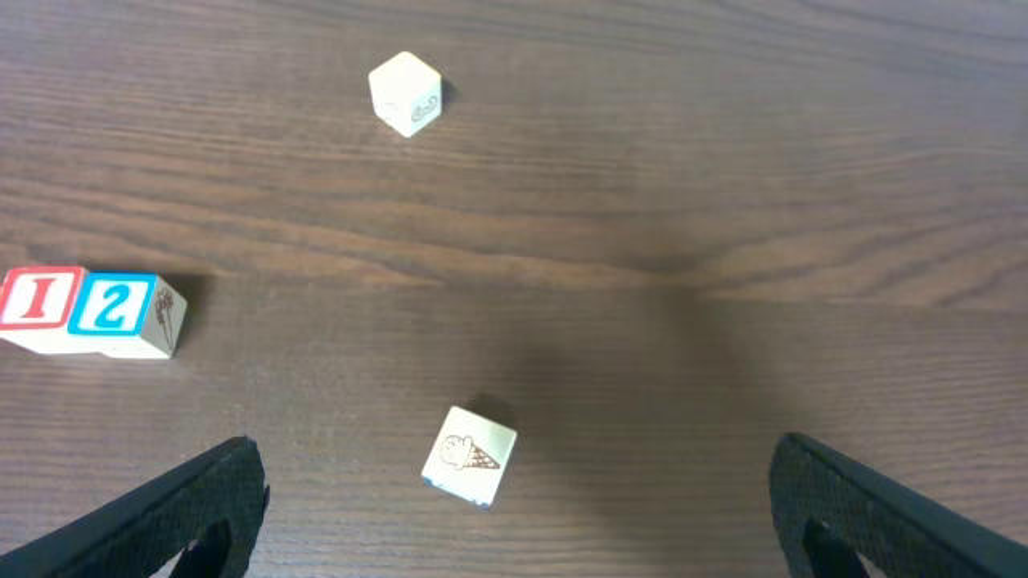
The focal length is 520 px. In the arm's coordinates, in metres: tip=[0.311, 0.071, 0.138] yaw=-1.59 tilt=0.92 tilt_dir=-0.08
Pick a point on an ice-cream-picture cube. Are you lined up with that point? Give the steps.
Ice-cream-picture cube: pixel (468, 458)
Going straight down, the gripper lands at: (482, 527)
Error right in the picture ≈ -0.007 m
Error up in the picture ≈ 0.024 m
Picture right, in the arm's axes = (cos(yaw), sin(yaw)) = (cos(-1.59), sin(-1.59)) = (-0.019, -1.000)
Picture up, in the arm's axes = (-sin(yaw), cos(yaw)) = (1.000, -0.019)
Move = error right × picture right + error up × picture up = -0.007 × (-0.019, -1.000) + 0.024 × (1.000, -0.019) = (0.024, 0.007) m
New position = tip + move = (0.311, 0.071) + (0.024, 0.007) = (0.335, 0.078) m
Length of the move = √(0.024² + 0.007²) = 0.025 m
Lined up (within 0.02 m)? 0.025 ≥ 0.02, so no
